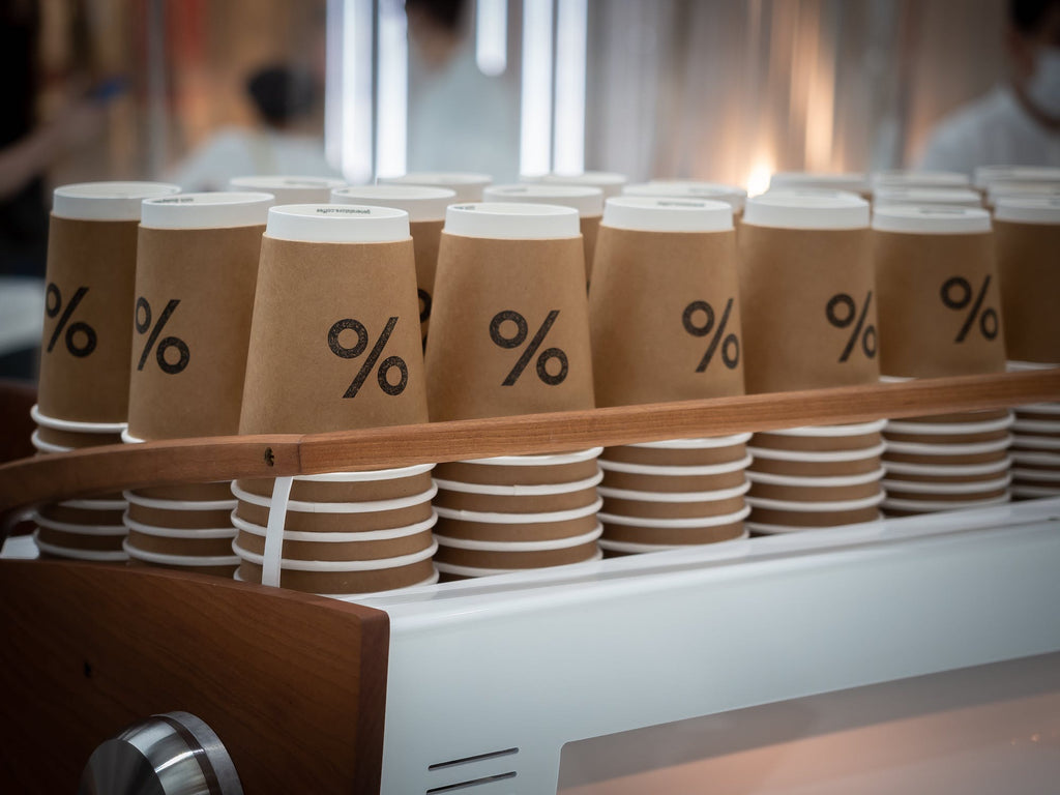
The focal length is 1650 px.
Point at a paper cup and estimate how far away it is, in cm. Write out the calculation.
Position in the image: (193, 312)
Endpoints: (174, 437), (210, 193)
Size in the image = sqrt((210 - 174)^2 + (437 - 193)^2) = 247 px
Real size ≈ 9.9 cm
Distance from the camera = focal length * real size / size in the image = 1650 * 9.9 / 247 = 66.1 cm
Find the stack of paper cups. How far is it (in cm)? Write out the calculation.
Position in the image: (336, 386)
Endpoints: (336, 205), (336, 592)
Size in the image = 592 - 205 = 387 px
Real size ≈ 14.8 cm
Distance from the camera = focal length * real size / size in the image = 1650 * 14.8 / 387 = 63.1 cm
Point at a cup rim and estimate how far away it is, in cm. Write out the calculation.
Position in the image: (340, 534)
Endpoints: (235, 528), (437, 522)
Size in the image = sqrt((437 - 235)^2 + (528 - 522)^2) = 202 px
Real size ≈ 7.7 cm
Distance from the camera = focal length * real size / size in the image = 1650 * 7.7 / 202 = 62.9 cm
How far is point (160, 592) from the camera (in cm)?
61.5
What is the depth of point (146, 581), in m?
0.62
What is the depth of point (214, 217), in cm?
66.0
